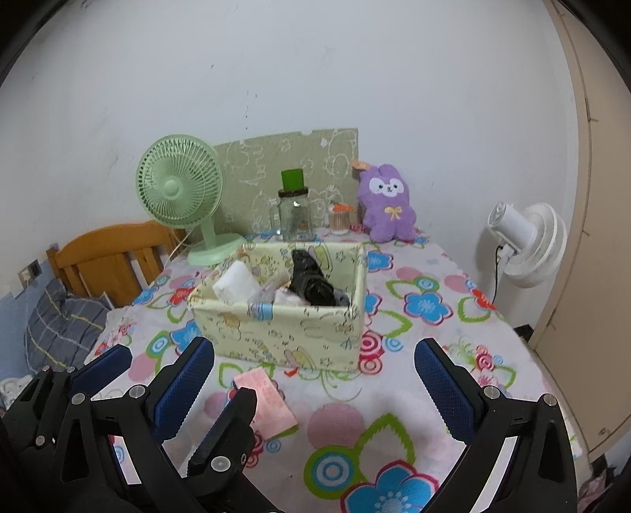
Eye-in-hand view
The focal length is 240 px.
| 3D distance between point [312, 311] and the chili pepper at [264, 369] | chili pepper not visible |
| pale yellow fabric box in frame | true |
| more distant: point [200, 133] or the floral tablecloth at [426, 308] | point [200, 133] |
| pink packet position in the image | [264, 403] |
